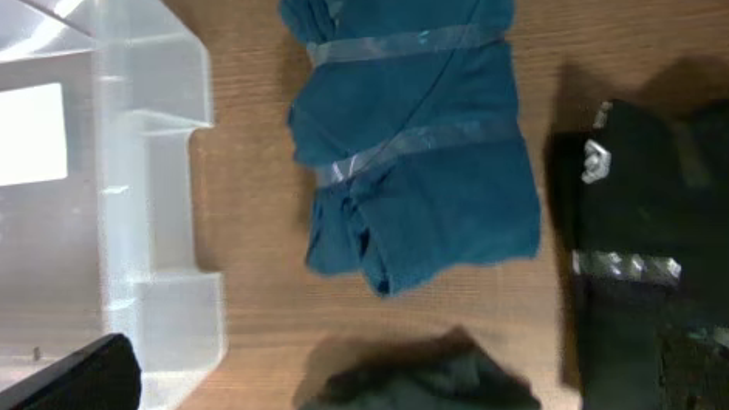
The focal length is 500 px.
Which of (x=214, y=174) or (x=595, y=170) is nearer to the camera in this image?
(x=595, y=170)

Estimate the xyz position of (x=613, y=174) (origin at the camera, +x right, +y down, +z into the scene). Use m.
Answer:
(0.141, -0.017, 0.279)

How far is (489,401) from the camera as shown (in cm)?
31.2

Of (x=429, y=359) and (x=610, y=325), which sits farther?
(x=429, y=359)

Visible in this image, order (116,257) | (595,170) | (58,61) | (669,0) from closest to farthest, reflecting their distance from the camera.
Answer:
1. (116,257)
2. (595,170)
3. (669,0)
4. (58,61)

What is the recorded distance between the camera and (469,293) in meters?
0.334

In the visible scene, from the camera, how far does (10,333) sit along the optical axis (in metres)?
0.380

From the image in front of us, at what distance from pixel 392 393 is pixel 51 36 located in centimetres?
34.5

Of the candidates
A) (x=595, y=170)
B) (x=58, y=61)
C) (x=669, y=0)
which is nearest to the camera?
(x=595, y=170)

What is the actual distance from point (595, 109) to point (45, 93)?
39.4 centimetres

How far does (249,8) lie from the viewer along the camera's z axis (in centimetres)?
35.8

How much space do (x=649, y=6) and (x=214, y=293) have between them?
35.2 centimetres

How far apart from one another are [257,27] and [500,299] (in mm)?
254

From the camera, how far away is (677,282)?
0.890ft

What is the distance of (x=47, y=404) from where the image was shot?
0.073 m

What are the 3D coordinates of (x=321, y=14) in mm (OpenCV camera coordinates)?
(-26, -115, 297)

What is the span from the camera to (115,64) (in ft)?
0.755

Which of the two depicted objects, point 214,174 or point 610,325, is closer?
point 610,325

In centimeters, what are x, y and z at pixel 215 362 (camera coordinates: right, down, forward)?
(-10.3, 10.9, 35.7)

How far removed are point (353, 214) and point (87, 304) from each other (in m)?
0.225

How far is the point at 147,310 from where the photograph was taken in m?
0.245

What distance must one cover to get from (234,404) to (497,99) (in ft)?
0.885

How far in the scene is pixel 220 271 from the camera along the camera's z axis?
0.359 meters
